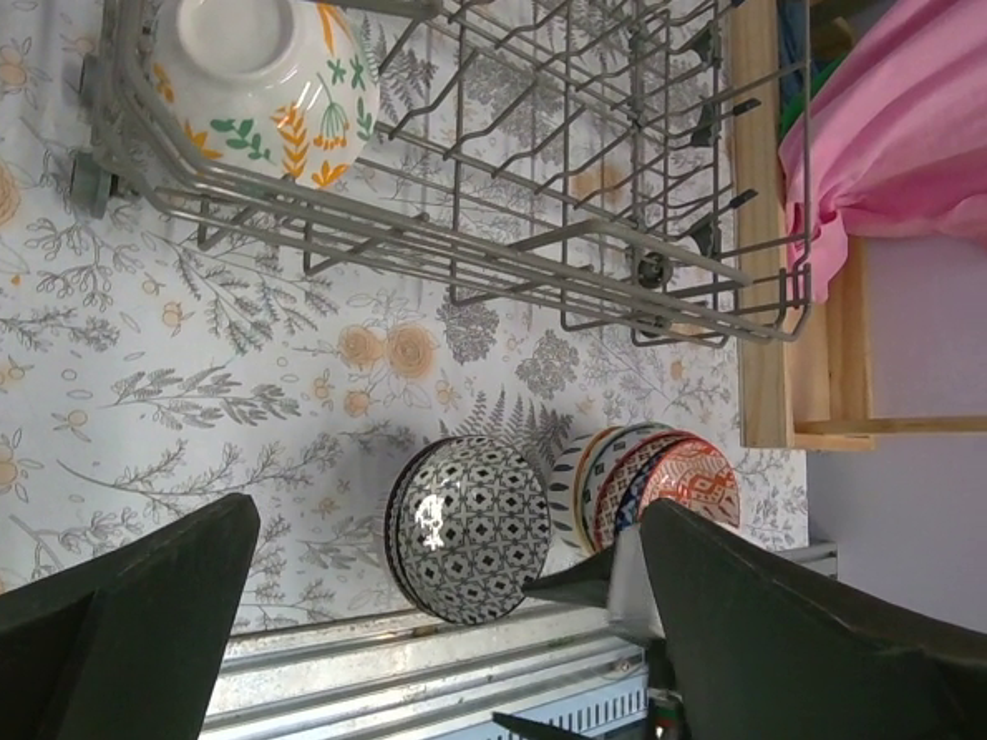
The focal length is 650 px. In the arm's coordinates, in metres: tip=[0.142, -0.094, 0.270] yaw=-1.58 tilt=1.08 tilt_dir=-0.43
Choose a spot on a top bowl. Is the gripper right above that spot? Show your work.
Top bowl: at (266, 82)
Going straight down, the gripper lands at: (167, 463)
Offset right in the picture: about 0.009 m
Offset up in the picture: about 0.171 m
Picture right, in the arm's axes = (cos(yaw), sin(yaw)) = (cos(-1.58), sin(-1.58)) = (-0.009, -1.000)
Picture up, in the arm's axes = (-sin(yaw), cos(yaw)) = (1.000, -0.009)
Move = offset right * picture right + offset up * picture up = 0.009 * (-0.009, -1.000) + 0.171 * (1.000, -0.009) = (0.171, -0.011) m
Goal = tip + move = (0.142, -0.094) + (0.171, -0.011) = (0.313, -0.105) m
Length of the move = sqrt(0.171^2 + (-0.011)^2) = 0.171 m
Lined up (within 0.02 m)? 0.171 >= 0.02, so no
